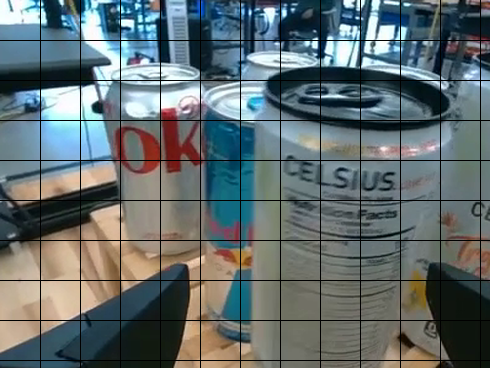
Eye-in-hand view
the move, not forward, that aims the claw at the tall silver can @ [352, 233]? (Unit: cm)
1.1 right, 1.0 up
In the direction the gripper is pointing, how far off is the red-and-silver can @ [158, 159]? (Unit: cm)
14.5
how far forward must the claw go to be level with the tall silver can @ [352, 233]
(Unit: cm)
0.6
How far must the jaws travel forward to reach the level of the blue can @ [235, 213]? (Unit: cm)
7.3
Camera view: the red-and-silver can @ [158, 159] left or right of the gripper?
left
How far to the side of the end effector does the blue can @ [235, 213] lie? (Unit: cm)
2.9 left
